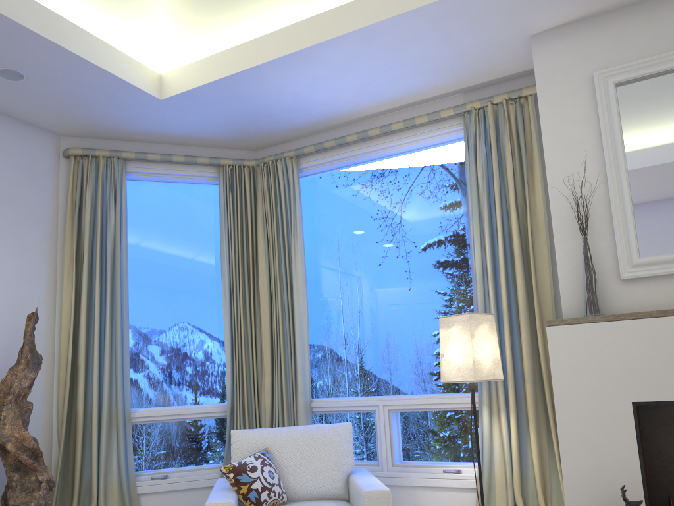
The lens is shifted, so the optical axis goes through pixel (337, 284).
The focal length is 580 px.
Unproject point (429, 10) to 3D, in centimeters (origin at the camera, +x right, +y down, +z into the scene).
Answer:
(41, -120, 255)

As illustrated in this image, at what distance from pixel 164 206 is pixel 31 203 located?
777 mm

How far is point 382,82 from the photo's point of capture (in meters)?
3.15

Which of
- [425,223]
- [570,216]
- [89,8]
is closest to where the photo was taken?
[570,216]

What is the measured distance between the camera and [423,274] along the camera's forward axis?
339 centimetres

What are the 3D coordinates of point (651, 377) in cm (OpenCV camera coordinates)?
(124, 37, 229)

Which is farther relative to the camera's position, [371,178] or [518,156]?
[371,178]

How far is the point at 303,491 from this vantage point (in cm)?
286

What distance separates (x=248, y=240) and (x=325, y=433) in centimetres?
144

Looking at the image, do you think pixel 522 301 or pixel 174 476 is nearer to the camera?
pixel 522 301

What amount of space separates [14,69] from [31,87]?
0.18m

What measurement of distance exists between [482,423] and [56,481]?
232 cm

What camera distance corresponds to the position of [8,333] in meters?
3.15

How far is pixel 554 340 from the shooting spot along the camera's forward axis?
8.13ft

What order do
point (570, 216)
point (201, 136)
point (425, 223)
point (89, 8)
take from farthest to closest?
point (201, 136)
point (425, 223)
point (89, 8)
point (570, 216)

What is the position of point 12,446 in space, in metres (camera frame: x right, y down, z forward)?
(-1.58, 0.79, 2.83)

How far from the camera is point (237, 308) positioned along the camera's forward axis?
372 cm

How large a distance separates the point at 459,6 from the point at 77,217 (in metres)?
2.42

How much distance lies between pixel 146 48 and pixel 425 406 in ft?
8.19

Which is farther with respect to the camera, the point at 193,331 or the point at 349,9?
the point at 193,331

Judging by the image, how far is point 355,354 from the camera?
11.6 feet

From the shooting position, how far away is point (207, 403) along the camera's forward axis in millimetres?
3673

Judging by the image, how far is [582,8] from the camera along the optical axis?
2595 millimetres
